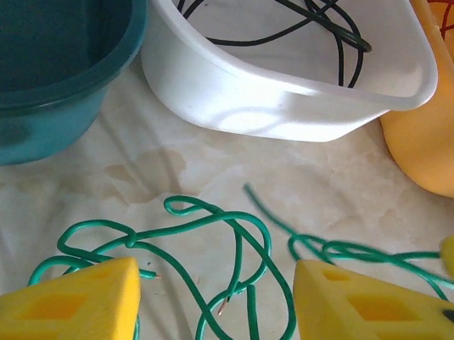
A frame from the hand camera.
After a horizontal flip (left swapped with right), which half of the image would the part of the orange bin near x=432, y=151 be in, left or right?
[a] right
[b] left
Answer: b
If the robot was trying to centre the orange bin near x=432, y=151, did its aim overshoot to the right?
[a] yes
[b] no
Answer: b
